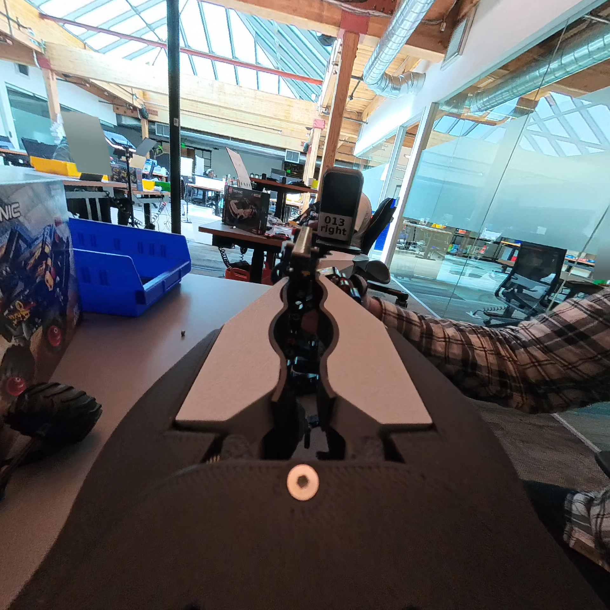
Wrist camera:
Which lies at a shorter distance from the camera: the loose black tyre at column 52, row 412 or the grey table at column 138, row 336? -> loose black tyre
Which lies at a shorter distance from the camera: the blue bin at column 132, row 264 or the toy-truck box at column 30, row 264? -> toy-truck box
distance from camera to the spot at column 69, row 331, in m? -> 0.321
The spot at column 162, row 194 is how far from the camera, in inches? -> 126.0
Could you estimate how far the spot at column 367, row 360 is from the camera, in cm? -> 8.1
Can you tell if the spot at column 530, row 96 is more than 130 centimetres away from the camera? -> yes
